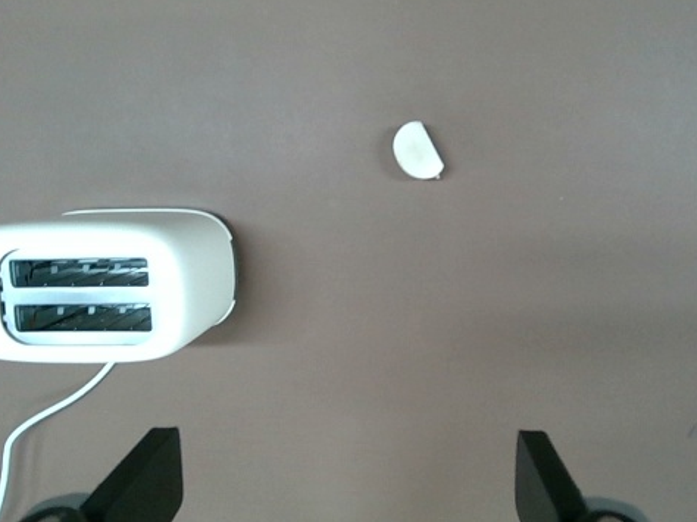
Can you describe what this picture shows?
A white two-slot toaster with a white cord sits at the left of a plain grey-brown surface, with a small white rounded piece with one straight edge toward the upper right and two dark gripper fingers at the bottom.

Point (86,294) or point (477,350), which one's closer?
point (86,294)

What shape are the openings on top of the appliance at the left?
Long, narrow rectangles

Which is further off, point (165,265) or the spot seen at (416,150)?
spot seen at (416,150)

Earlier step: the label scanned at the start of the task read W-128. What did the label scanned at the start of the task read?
The label read W-128.

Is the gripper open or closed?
Open

